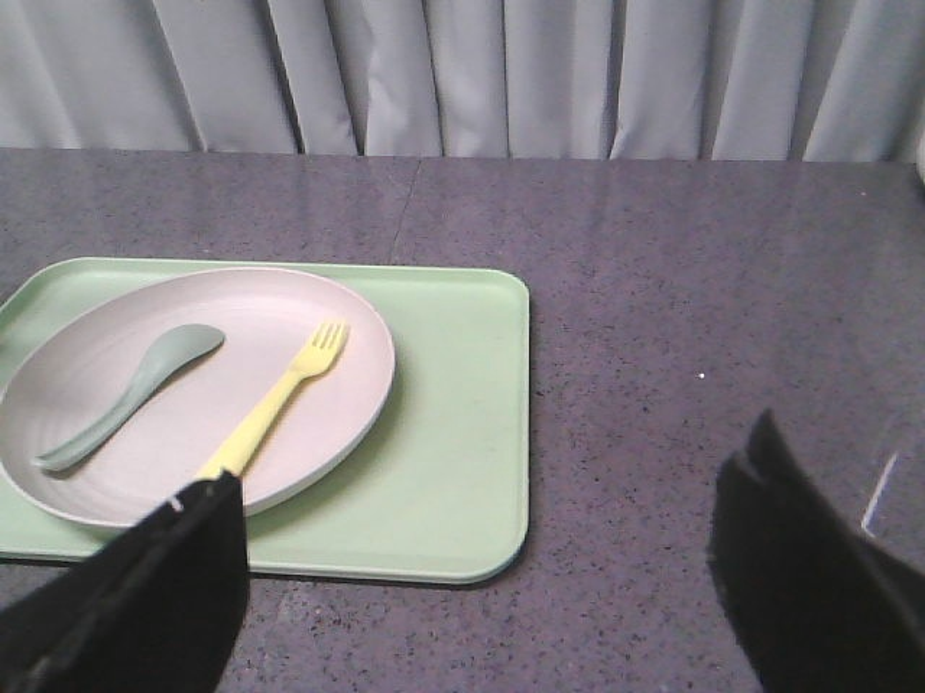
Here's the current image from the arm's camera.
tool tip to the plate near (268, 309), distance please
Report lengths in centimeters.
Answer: roughly 41.3 centimeters
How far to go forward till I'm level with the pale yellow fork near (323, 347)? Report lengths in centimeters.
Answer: roughly 33.6 centimeters
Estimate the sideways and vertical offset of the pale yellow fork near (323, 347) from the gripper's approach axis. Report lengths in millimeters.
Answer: 94 millimeters left / 104 millimeters down
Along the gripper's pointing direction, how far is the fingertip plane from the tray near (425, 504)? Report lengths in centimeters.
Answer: roughly 22.4 centimeters
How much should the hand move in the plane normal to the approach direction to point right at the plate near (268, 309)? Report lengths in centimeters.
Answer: 14.0 centimeters left / 9.2 centimeters down
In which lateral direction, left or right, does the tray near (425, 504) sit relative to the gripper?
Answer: left
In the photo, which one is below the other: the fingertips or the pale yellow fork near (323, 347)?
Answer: the fingertips
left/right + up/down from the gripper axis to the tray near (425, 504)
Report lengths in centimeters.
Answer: 2.2 centimeters left / 14.9 centimeters down
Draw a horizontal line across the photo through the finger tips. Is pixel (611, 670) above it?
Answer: no
